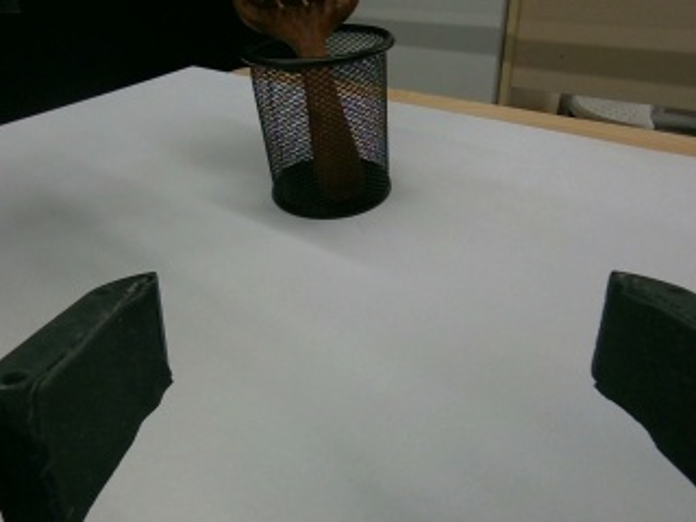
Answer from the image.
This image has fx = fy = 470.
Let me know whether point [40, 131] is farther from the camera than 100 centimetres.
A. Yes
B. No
B.
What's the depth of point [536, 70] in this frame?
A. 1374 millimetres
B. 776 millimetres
A.
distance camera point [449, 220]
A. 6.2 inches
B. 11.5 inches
B.
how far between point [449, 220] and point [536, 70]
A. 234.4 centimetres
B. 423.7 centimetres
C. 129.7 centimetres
C.
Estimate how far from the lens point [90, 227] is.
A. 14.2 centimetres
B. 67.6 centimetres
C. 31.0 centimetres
C.
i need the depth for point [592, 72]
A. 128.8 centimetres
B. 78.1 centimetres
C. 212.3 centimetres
A.
